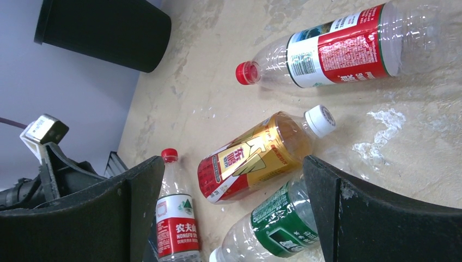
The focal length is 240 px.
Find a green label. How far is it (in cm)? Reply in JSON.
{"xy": [284, 236], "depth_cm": 21.5}
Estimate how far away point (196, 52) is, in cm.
52.7
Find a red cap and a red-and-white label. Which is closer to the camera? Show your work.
Red cap: pixel (245, 69), depth ~ 32.3 cm
Red-and-white label: pixel (177, 227), depth ~ 36.5 cm
Comparison: 32.3 < 36.5
Closer: red cap
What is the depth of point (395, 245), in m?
0.06
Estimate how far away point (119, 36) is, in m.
0.58
